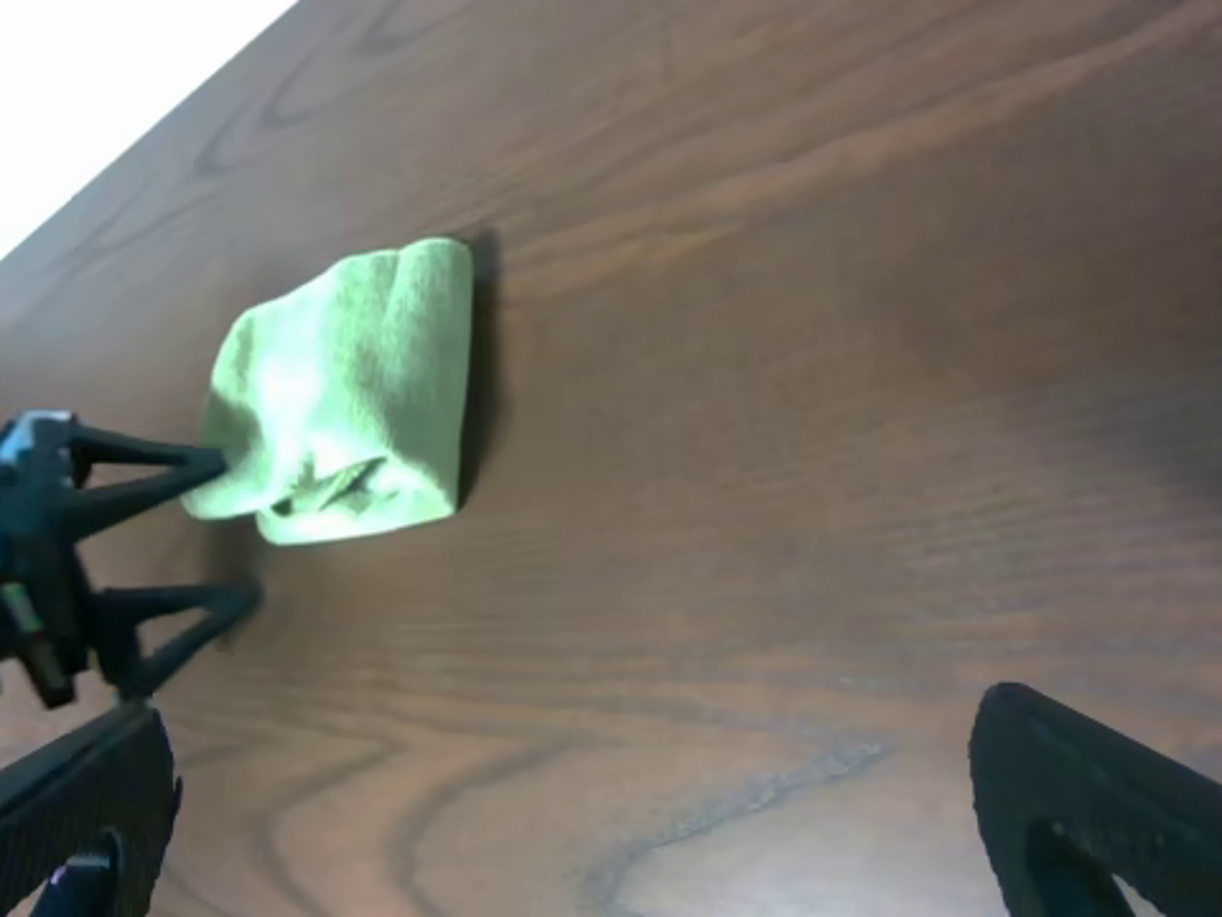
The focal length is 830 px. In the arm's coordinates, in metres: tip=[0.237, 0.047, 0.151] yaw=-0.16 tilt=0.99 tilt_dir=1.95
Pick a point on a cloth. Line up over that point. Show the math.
Cloth: at (342, 365)
Where the gripper would land: (936, 769)
Gap right in the image ≈ -0.194 m
Gap up in the image ≈ 0.153 m
Image right, in the arm's axes = (cos(yaw), sin(yaw)) = (cos(-0.16), sin(-0.16)) = (0.987, -0.159)
Image up, in the arm's axes = (-sin(yaw), cos(yaw)) = (0.159, 0.987)
Move = gap right × image right + gap up × image up = -0.194 × (0.987, -0.159) + 0.153 × (0.159, 0.987) = (-0.167, 0.182) m
New position = tip + move = (0.237, 0.047) + (-0.167, 0.182) = (0.070, 0.229) m
Distance to move = √((-0.167)² + 0.182²) = 0.247 m
Lined up before moving (within 0.02 m)? 0.247 ≥ 0.02, so no
